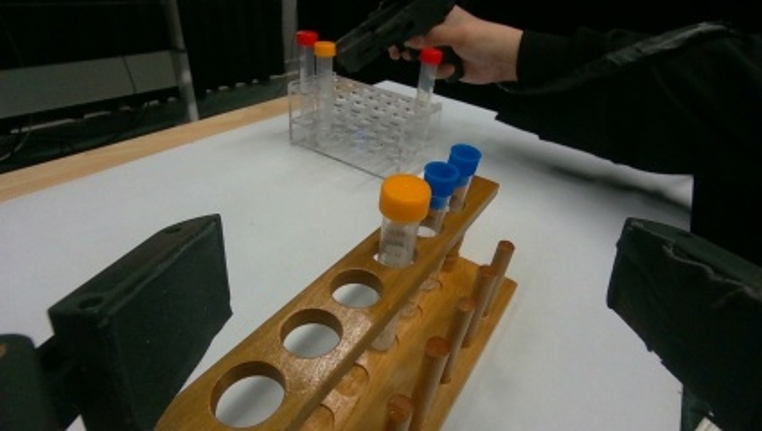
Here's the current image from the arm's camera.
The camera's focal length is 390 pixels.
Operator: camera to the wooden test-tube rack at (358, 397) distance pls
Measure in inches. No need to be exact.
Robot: 8 in.
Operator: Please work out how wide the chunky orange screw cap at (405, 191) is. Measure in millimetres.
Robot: 20 mm.
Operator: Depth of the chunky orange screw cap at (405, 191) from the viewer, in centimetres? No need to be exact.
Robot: 16 cm.
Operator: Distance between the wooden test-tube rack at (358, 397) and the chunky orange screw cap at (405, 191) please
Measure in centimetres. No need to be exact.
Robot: 11 cm.
